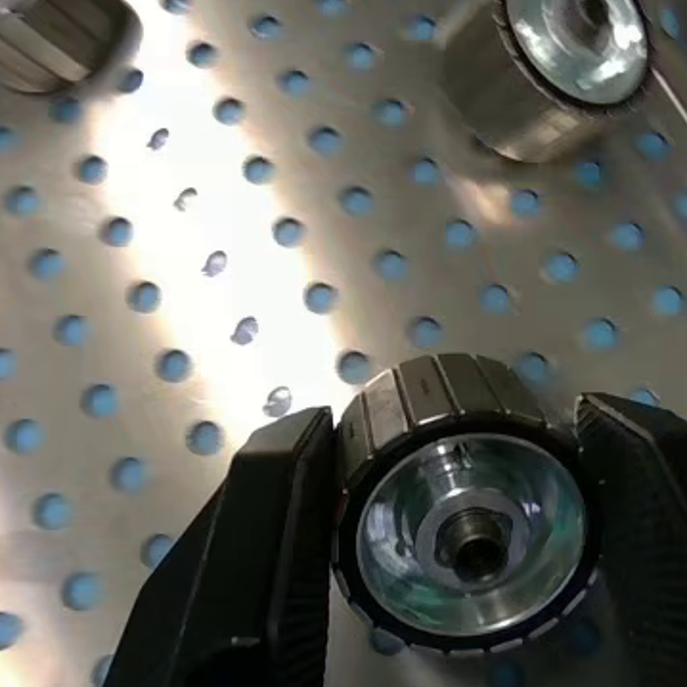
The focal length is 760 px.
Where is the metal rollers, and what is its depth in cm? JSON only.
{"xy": [467, 519], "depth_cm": 9.7}
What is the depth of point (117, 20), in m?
0.158
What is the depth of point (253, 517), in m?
0.077
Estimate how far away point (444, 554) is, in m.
0.099
